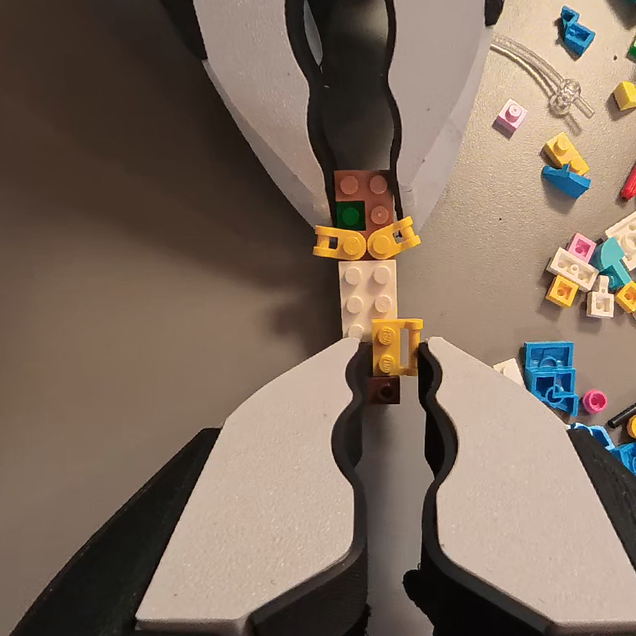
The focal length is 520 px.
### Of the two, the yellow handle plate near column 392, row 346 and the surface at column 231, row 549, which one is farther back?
the yellow handle plate near column 392, row 346

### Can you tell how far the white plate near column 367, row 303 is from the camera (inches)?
5.8 in

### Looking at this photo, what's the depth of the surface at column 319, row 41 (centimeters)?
18.4 cm

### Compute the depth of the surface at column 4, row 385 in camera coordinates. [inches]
6.2 in

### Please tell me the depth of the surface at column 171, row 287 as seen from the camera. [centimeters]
16.5 cm

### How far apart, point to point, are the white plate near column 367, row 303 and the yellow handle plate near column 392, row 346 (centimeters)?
1.4 cm

